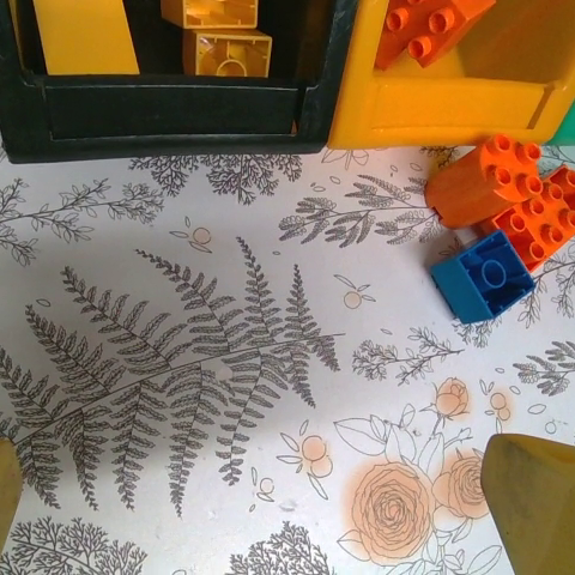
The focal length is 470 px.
**If the arm reached for the image centre instead of the yellow-orange container at x=453, y=97, which way would it be off from the yellow-orange container at x=453, y=97, right or left?
[A] right [B] left**
[B] left

**To hold on to the black container at x=167, y=114 for as long as possible while panning, which way should the camera go, right or left?
[A] right [B] left**
[B] left

